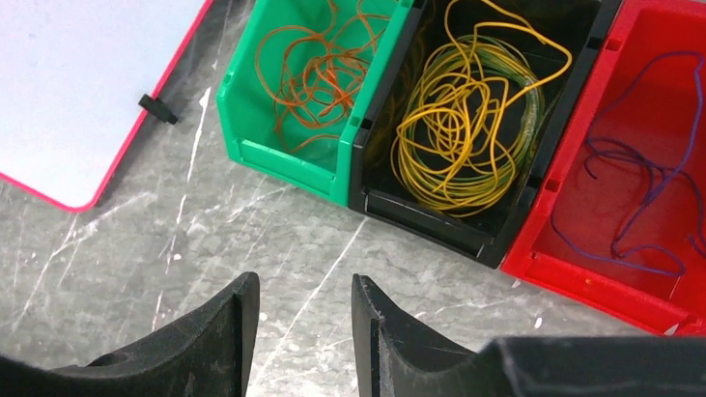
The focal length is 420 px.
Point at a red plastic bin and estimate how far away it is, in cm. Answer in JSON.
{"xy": [670, 304], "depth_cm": 25.0}
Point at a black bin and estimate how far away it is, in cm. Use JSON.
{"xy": [574, 21], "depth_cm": 26.7}
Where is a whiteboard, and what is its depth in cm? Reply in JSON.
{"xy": [31, 71], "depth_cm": 39.3}
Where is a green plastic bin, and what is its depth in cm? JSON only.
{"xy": [315, 168], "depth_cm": 33.3}
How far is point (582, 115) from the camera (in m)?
0.242
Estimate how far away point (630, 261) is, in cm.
29.1
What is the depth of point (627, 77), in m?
0.291
